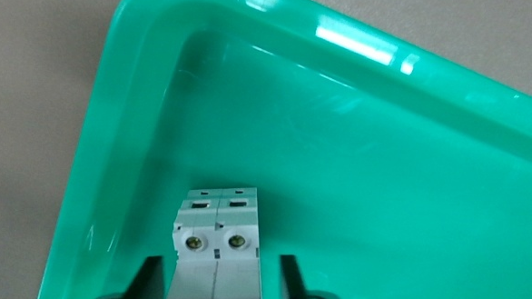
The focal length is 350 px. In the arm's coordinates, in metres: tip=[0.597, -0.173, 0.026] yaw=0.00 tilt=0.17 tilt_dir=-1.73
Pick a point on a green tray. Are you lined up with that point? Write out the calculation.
Green tray: at (178, 3)
Where the gripper would land: (220, 272)
Offset right in the picture ≈ -0.013 m
Offset up in the picture ≈ 0.118 m
Picture right, in the arm's axes = (cos(yaw), sin(yaw)) = (cos(0.00), sin(0.00)) = (1.000, 0.000)
Picture up, in the arm's axes = (-sin(yaw), cos(yaw)) = (0.000, 1.000)
Move = offset right · picture right + offset up · picture up = -0.013 · (1.000, 0.000) + 0.118 · (0.000, 1.000) = (-0.013, 0.118) m
Goal = tip + move = (0.597, -0.173) + (-0.013, 0.118) = (0.584, -0.055) m
Distance to move = √((-0.013)² + 0.118²) = 0.119 m
Lined up (within 0.02 m)? 0.119 ≥ 0.02, so no
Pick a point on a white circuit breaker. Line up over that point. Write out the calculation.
White circuit breaker: at (218, 274)
Where the gripper would land: (220, 272)
Offset right in the picture ≈ 0.001 m
Offset up in the picture ≈ 0.016 m
Picture right, in the arm's axes = (cos(yaw), sin(yaw)) = (cos(0.00), sin(0.00)) = (1.000, 0.000)
Picture up, in the arm's axes = (-sin(yaw), cos(yaw)) = (0.000, 1.000)
Move = offset right · picture right + offset up · picture up = 0.001 · (1.000, 0.000) + 0.016 · (0.000, 1.000) = (0.001, 0.016) m
Goal = tip + move = (0.597, -0.173) + (0.001, 0.016) = (0.598, -0.157) m
Distance to move = √(0.001² + 0.016²) = 0.016 m
Lined up to begin with (within 0.02 m)? 0.016 < 0.02, so yes
